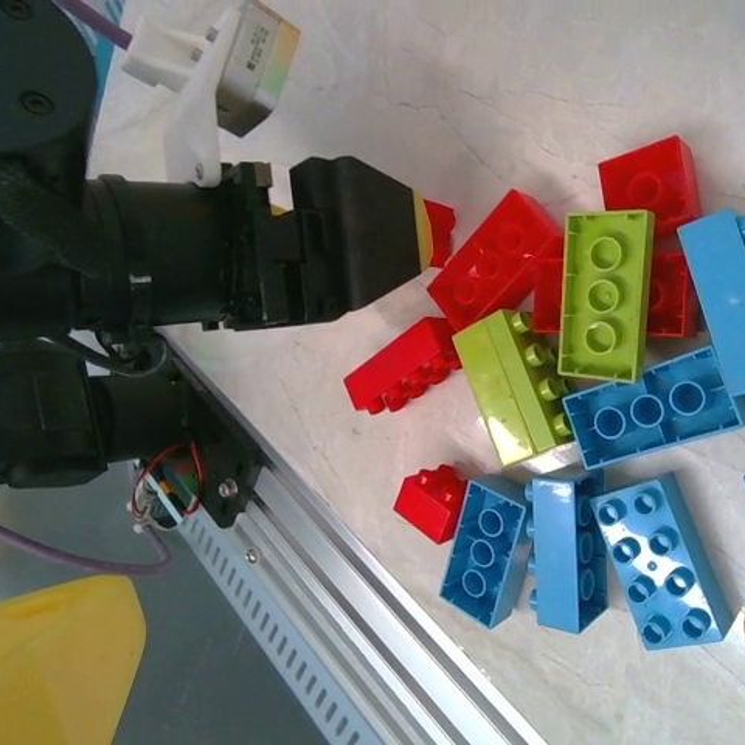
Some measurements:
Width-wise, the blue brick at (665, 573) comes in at 3.4 centimetres.
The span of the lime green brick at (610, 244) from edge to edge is 3.3 centimetres.
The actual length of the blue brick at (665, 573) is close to 6.2 centimetres.
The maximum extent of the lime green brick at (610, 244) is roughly 6.4 centimetres.
